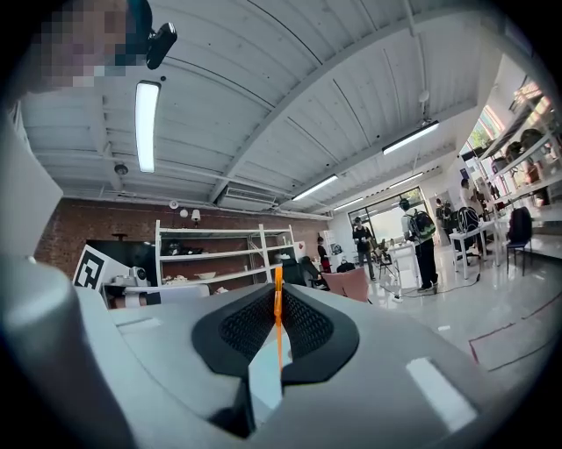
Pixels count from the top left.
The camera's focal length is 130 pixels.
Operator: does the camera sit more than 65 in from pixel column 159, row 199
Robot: yes
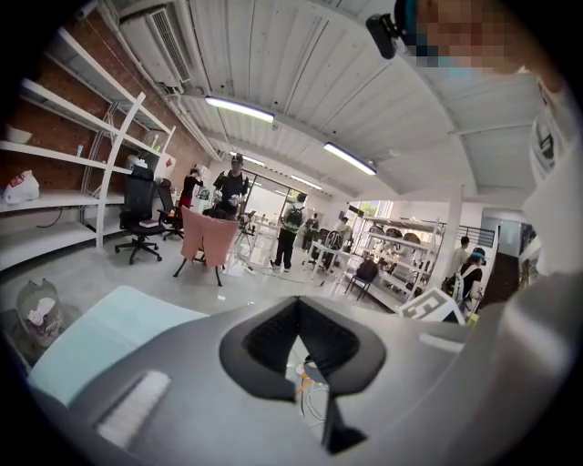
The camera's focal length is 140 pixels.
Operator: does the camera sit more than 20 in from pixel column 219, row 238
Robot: yes
